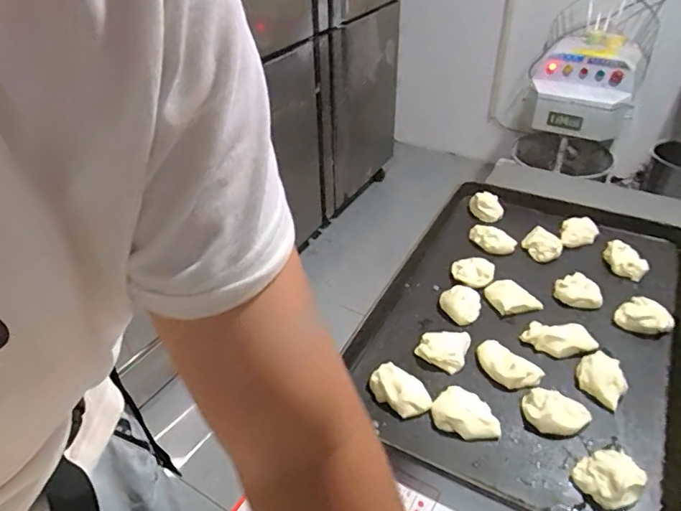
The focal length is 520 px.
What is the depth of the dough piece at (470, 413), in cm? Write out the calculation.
Endpoints: (432, 402), (501, 435)
True span ≈ 9.2 cm
Span in the image = √((501 - 432)² + (435 - 402)²) = 76 px
Depth = focal length · true span / span in the image = 520 · 9.2 / 76 = 62.9 cm
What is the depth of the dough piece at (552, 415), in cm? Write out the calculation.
Endpoints: (522, 398), (582, 429)
True span ≈ 8.2 cm
Span in the image = √((582 - 522)² + (429 - 398)²) = 68 px
Depth = focal length · true span / span in the image = 520 · 8.2 / 68 = 62.7 cm
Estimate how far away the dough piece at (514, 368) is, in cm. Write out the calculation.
Endpoints: (477, 347), (538, 384)
True span ≈ 9.5 cm
Span in the image = √((538 - 477)² + (384 - 347)²) = 71 px
Depth = focal length · true span / span in the image = 520 · 9.5 / 71 = 69.6 cm
